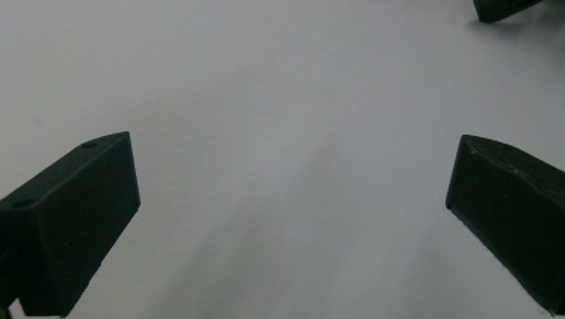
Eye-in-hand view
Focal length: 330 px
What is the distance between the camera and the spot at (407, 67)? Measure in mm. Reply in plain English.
The spot at (407, 67) has a depth from the camera of 211 mm.
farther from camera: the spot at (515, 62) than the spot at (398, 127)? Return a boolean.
true
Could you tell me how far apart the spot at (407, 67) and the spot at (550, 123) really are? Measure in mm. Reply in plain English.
The spot at (407, 67) and the spot at (550, 123) sit about 90 mm from each other.
